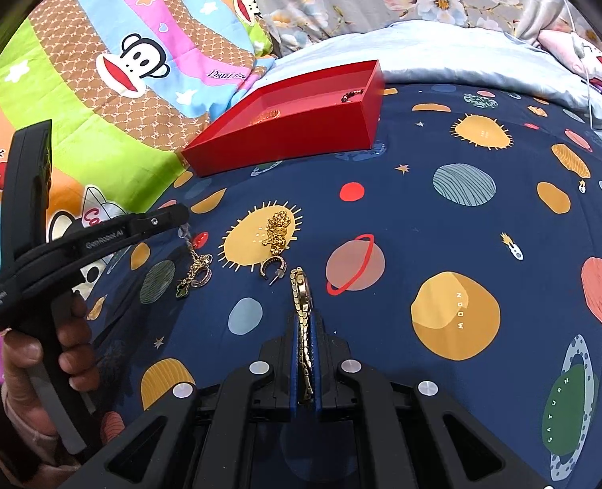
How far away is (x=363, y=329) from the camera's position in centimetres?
11.4

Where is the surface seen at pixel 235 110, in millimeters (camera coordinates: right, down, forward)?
(-113, -233, 372)

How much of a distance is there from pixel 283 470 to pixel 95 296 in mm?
311

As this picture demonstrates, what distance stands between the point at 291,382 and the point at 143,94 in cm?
59.8

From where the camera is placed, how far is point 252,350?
0.416 feet

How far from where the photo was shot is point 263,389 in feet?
0.22

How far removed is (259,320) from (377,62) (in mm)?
380

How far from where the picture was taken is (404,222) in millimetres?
147

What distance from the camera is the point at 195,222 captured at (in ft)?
0.79

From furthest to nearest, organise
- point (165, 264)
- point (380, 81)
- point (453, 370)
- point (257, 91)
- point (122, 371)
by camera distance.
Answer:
point (257, 91)
point (380, 81)
point (165, 264)
point (122, 371)
point (453, 370)

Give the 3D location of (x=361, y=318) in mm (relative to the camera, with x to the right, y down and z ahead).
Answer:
(31, 37, 118)

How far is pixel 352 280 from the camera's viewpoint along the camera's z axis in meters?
0.14

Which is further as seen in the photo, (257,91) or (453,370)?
(257,91)

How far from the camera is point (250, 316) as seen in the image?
142 millimetres

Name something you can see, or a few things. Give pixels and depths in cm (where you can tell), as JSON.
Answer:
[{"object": "black clover pendant", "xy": [183, 288], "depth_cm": 18.2}, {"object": "red tray", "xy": [287, 138], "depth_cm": 23.1}, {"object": "gold watch", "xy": [302, 306], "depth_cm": 12.3}, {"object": "gold bead bracelet", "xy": [278, 230]}, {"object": "hoop earring", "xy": [272, 266]}]

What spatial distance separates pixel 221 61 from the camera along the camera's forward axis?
548 mm

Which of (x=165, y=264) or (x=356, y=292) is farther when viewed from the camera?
(x=165, y=264)

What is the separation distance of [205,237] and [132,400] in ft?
0.52
